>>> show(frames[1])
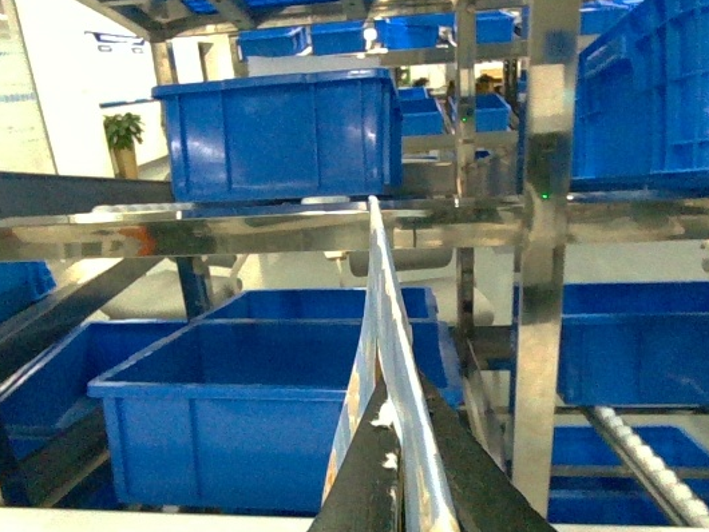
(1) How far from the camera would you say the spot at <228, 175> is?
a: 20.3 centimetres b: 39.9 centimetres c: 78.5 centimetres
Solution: c
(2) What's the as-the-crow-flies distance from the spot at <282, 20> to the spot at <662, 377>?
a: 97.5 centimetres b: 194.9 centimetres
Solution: a
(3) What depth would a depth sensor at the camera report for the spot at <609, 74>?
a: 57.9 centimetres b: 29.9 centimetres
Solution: a
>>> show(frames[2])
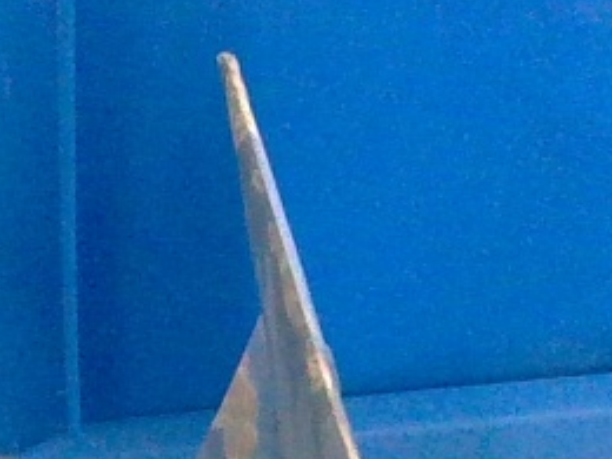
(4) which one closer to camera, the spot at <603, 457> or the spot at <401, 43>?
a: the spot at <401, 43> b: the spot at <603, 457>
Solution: a
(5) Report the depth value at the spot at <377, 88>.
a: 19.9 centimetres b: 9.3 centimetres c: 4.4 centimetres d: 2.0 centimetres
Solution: a
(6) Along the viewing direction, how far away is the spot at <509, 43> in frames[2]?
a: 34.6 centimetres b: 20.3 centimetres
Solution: b
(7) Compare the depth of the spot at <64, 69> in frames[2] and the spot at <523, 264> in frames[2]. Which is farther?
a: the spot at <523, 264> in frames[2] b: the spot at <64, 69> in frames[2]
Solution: a
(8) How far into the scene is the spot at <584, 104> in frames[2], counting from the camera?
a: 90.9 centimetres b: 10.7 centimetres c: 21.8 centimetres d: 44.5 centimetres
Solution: c
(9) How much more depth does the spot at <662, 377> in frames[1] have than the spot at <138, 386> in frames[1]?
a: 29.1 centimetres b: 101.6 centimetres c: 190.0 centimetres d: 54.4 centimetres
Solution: a
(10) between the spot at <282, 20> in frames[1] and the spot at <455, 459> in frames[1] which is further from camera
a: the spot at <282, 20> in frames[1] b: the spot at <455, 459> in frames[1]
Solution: a
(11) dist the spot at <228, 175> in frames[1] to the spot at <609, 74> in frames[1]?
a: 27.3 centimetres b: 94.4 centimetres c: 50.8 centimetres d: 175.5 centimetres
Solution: c
